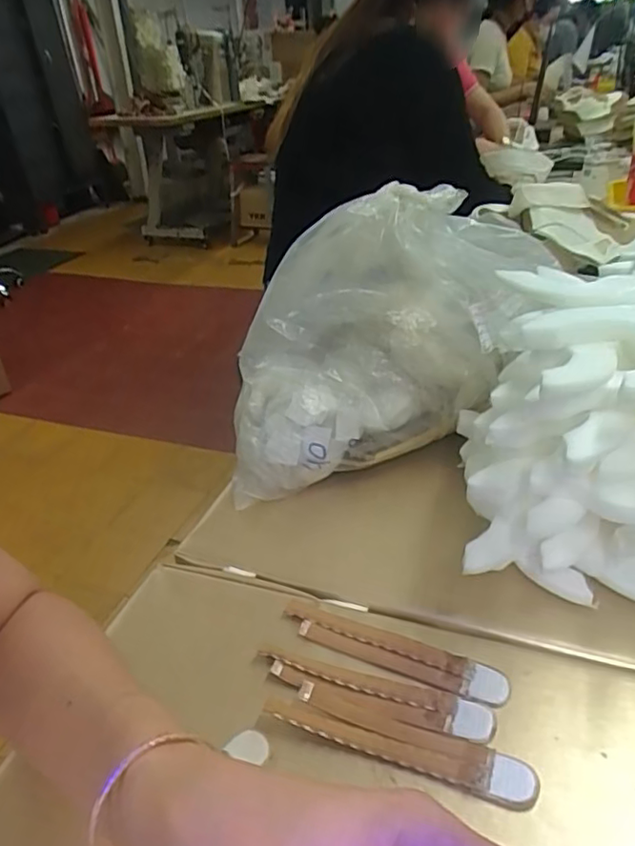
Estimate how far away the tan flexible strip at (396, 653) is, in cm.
40.3
